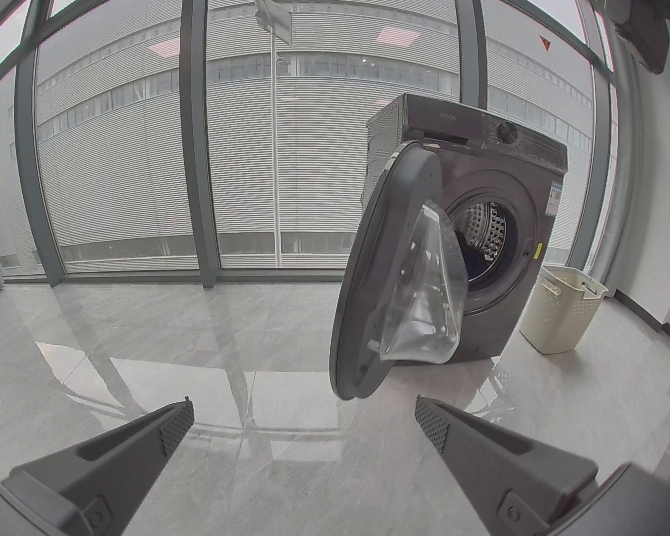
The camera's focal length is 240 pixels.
front-most of the point at column 383, row 283, the point at column 185, row 377 ... the point at column 383, row 283
depth reading for the point at column 324, row 495 ... 40.6 centimetres
sensor-to-point at column 222, row 378 distance ... 69.1 centimetres
lens-to-point at column 229, row 167 distance ... 114.6 centimetres
camera-to-point at column 479, row 172 distance ... 55.8 centimetres
